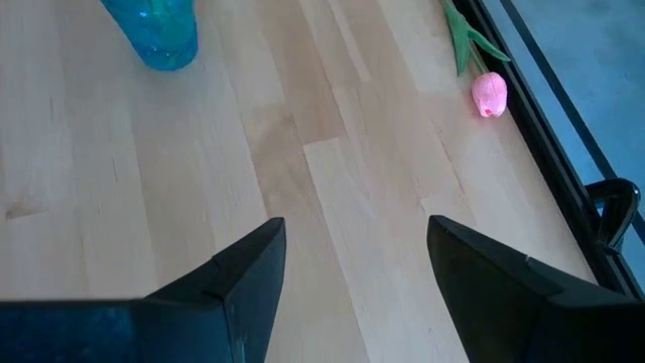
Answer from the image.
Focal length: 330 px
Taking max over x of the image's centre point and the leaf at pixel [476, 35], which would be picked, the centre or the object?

the object

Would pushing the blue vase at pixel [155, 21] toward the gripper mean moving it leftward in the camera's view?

no

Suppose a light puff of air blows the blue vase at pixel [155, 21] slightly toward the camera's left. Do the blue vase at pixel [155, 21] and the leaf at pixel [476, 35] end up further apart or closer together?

further apart

